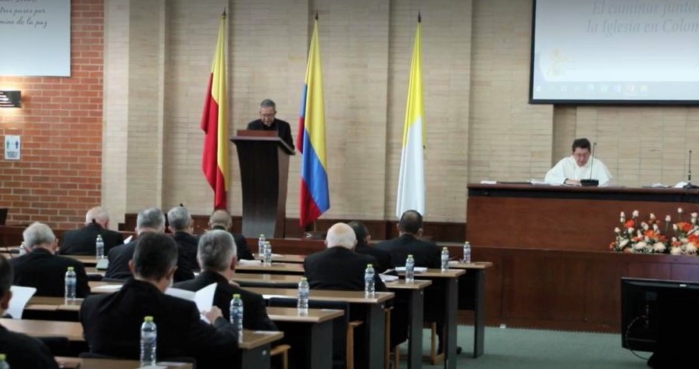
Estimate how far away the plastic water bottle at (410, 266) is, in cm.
858.6
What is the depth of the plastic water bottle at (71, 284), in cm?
659.4
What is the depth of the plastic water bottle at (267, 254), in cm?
1014.1
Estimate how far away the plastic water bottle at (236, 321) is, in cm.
525.8
